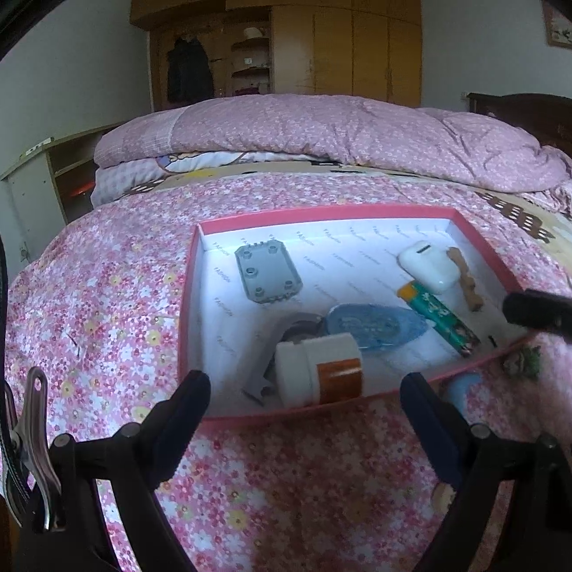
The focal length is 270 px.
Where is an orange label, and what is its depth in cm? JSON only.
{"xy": [340, 378], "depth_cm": 13.2}
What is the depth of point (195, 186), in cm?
44.2
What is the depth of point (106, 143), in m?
0.559
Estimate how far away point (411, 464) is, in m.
0.135
